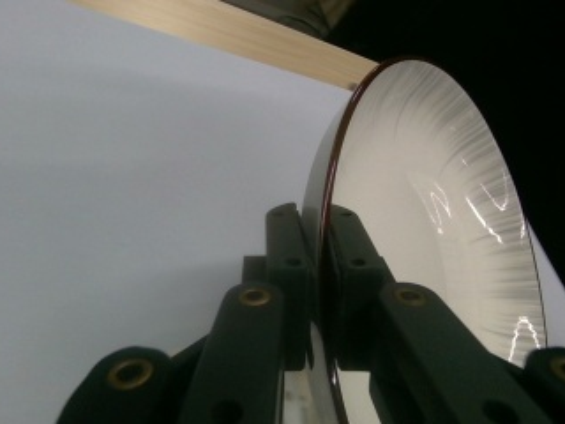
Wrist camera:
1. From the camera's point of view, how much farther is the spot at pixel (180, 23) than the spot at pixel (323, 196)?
Approx. 9.7 inches
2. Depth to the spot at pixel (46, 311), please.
Approx. 6.7 inches
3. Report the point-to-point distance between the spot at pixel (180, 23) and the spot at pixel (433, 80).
Approx. 10.1 inches
